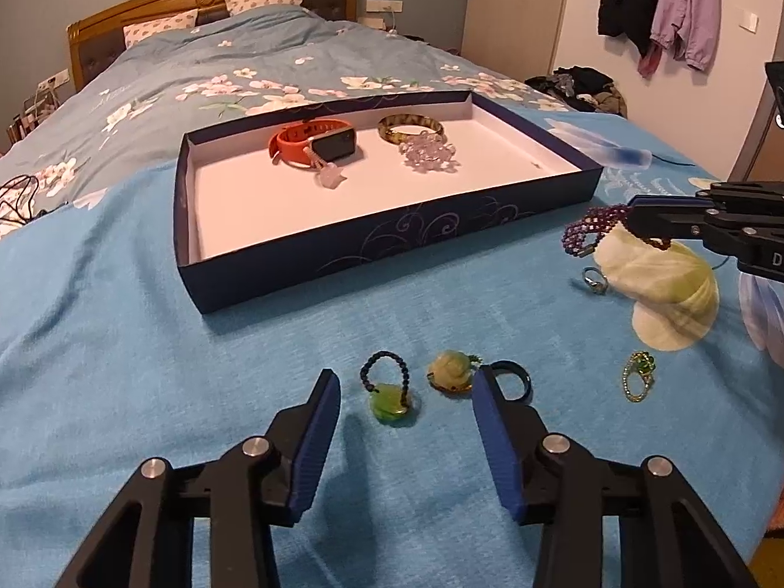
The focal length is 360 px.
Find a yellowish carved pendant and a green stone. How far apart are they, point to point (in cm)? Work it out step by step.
Yellowish carved pendant: at (449, 368), depth ≈ 14.1 cm
Green stone: at (637, 372), depth ≈ 15.4 cm
Difference in the image plane ≈ 10.1 cm
Depth difference = 15.4 - 14.1 = 1.3 cm
Distance = √(difference in the image plane² + depth difference²) = √(10.1² + 1.3²) = 10.2 cm
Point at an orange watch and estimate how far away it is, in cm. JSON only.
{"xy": [315, 145], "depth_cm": 24.8}
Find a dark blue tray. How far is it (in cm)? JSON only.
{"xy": [389, 252], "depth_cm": 19.6}
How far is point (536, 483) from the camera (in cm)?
6.7
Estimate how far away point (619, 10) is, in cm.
103.6
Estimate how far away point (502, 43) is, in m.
1.935
